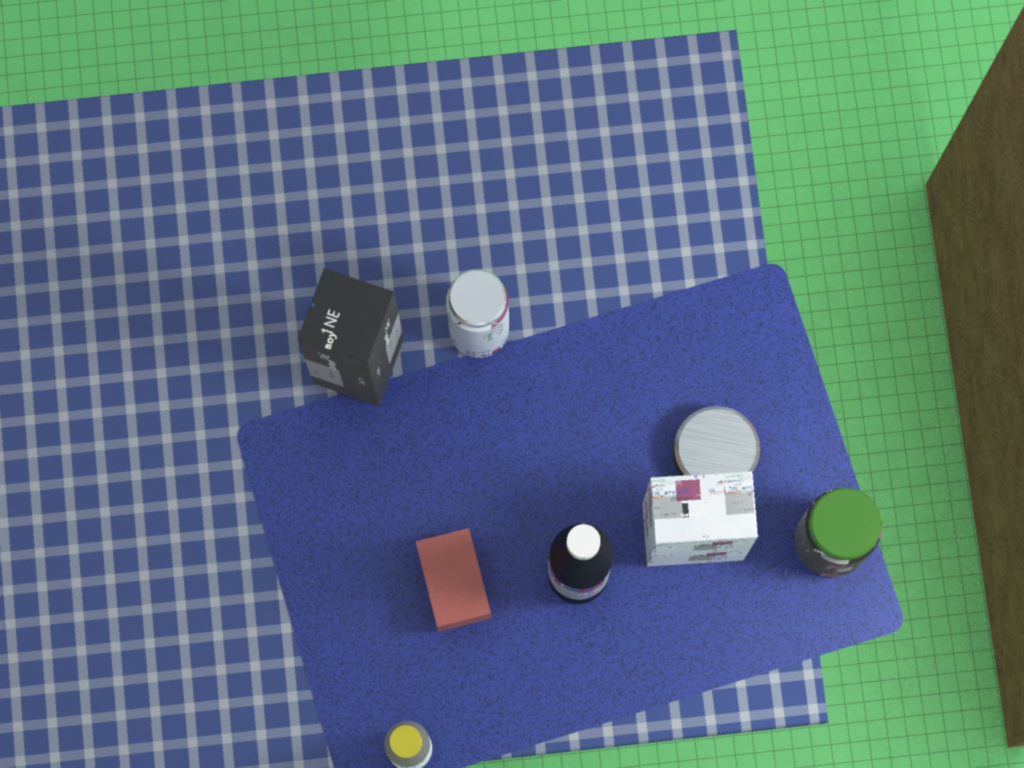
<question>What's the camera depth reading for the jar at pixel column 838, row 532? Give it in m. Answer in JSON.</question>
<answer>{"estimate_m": 2.52}</answer>
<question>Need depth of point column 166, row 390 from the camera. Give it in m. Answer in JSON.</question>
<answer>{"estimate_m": 2.67}</answer>
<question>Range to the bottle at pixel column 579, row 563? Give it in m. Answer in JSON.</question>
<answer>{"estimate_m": 2.45}</answer>
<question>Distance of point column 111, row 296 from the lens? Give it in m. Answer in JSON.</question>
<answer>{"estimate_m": 2.69}</answer>
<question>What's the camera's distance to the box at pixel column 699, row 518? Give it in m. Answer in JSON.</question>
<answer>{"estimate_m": 2.48}</answer>
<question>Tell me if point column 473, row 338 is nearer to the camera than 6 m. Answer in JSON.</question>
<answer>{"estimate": true}</answer>
